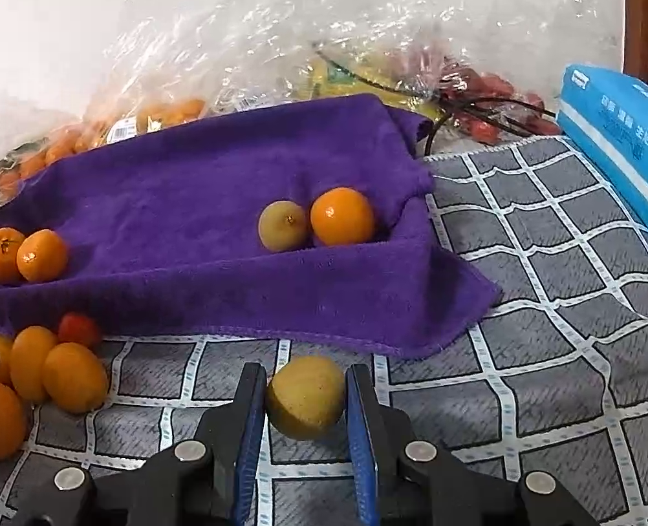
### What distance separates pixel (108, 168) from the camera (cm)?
33.6 cm

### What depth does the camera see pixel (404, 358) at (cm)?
15.7 cm

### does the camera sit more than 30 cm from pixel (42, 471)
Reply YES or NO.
NO

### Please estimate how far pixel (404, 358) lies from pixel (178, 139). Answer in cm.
28.2 cm

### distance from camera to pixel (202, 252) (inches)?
9.1 in

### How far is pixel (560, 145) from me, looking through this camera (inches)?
9.8 in

